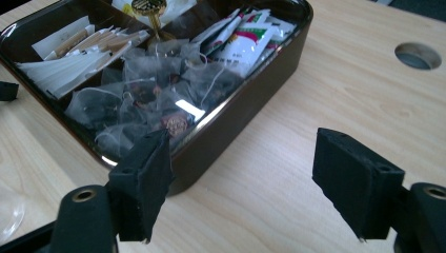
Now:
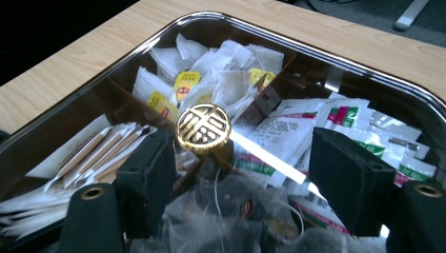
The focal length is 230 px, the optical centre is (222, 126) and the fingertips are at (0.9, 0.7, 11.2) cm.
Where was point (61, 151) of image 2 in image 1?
[55, 38]
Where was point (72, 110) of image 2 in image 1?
[61, 10]
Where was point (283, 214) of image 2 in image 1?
[195, 56]
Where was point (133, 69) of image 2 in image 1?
out of view
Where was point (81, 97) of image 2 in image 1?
[69, 2]
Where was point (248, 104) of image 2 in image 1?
[187, 8]
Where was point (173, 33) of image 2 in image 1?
out of view
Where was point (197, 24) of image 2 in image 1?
out of view
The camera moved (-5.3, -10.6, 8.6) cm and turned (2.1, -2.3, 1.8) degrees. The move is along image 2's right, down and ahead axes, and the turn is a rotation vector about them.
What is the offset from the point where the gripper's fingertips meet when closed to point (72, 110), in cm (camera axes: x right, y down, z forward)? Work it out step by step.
Same point in image 1: (61, 10)
Lens distortion: small
Without the rotation = (61, 10) rotated by (-2.1, 2.3, -1.8) degrees = (74, 28)
Parallax in y = 28 - 110 = -82 px
Pixels from centre = 28 - 126 = -98 px
Depth = (focal length * move down - pixels from centre * move ahead) / parallax = (230 * (-10.6) - (-98) * 8.6) / (-82) = (-2438 - (-842.8)) / (-82) = -1595.2 / (-82) = 19.5 cm
Right of the camera: about -12.9 cm
Down from the camera: about -1.4 cm
From the fingertips = (right, down, depth) - fingertips = (-12.9, -1.4, 19.5) - (0.9, 0.7, 11.2) = (-13.8, -2.1, 8.3) cm
If I closed now, would that point be between the fingertips? no
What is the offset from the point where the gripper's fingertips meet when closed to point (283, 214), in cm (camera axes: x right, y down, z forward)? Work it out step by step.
Same point in image 1: (195, 56)
Lens distortion: small
Without the rotation = (195, 56) rotated by (-2.1, 2.3, -1.8) degrees = (203, 66)
Parallax in y = 66 - 214 = -148 px
Pixels from centre = 66 - 126 = -60 px
Depth = (focal length * move down - pixels from centre * move ahead) / parallax = (230 * (-10.6) - (-60) * 8.6) / (-148) = (-2438 - (-516)) / (-148) = -1922 / (-148) = 13.0 cm
Right of the camera = (x - centre x) * depth / focal length = (283 - 222) * 13.0 / 230 = 3.4 cm
Down from the camera = (y - centre y) * depth / focal length = (214 - 126) * 13.0 / 230 = 5.0 cm
From the fingertips = (right, down, depth) - fingertips = (3.4, 5.0, 13.0) - (0.9, 0.7, 11.2) = (2.5, 4.3, 1.8) cm
If I closed now, would that point be between the fingertips? no
